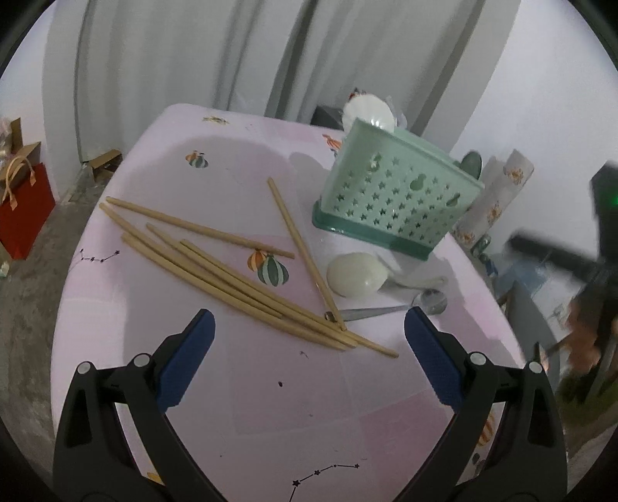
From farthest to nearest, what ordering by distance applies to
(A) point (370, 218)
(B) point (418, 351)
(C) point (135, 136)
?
(C) point (135, 136) → (A) point (370, 218) → (B) point (418, 351)

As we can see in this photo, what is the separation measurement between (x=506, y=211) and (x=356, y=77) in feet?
4.307

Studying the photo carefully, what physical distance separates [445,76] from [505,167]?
2.405 ft

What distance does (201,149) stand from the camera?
1.136ft

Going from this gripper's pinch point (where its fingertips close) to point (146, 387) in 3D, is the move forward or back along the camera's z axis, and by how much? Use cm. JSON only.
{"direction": "back", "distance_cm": 8.0}

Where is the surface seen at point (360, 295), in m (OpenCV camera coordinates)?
(0.052, 0.051, 0.237)

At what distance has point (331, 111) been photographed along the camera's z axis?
44.00 inches

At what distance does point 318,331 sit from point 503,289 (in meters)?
1.620

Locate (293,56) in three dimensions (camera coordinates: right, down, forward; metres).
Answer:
(-0.074, -0.866, 0.828)

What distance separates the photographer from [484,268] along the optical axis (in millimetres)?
1326

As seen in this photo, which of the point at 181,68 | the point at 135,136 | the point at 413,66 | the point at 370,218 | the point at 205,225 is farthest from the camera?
the point at 413,66

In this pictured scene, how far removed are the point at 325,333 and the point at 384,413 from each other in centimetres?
9.4

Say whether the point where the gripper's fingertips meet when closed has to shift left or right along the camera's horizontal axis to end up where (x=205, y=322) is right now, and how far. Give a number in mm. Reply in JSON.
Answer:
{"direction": "left", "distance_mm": 47}

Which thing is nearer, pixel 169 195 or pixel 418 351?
pixel 418 351

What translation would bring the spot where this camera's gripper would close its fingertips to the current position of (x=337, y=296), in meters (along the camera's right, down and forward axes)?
(0.029, 0.016, 0.106)

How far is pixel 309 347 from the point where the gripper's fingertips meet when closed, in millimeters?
77

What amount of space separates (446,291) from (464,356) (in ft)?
0.896

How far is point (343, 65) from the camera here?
101.4 centimetres

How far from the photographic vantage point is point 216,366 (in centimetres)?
15.2

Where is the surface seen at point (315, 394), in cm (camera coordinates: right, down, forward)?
(0.5, 11.6, 16.1)

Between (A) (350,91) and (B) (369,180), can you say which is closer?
(B) (369,180)

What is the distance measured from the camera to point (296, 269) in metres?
0.244

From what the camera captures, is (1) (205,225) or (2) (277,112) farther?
(2) (277,112)

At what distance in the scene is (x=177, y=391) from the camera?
0.064 metres

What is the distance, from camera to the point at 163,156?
0.304 m

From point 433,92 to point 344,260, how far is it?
1668mm

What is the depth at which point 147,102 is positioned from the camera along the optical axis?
770 millimetres
